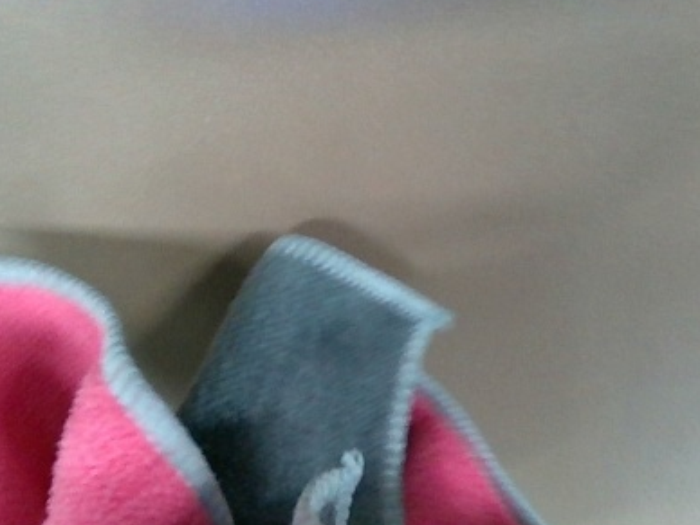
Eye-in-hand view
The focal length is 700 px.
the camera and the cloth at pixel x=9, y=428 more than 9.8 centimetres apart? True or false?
true
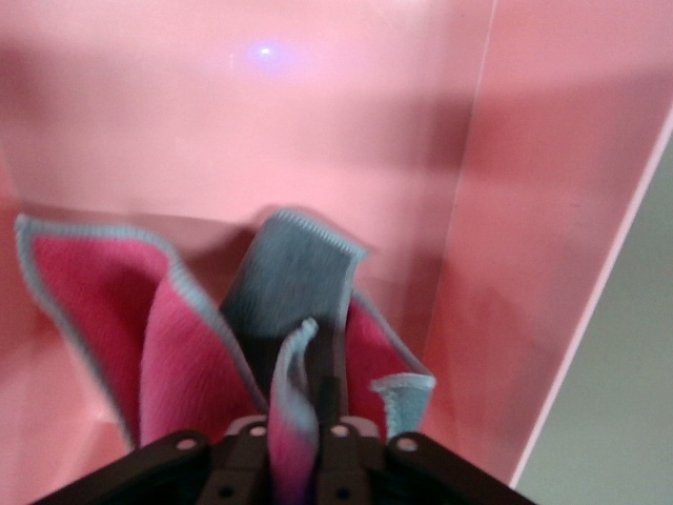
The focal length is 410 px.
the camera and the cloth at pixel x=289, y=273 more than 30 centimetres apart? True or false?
false
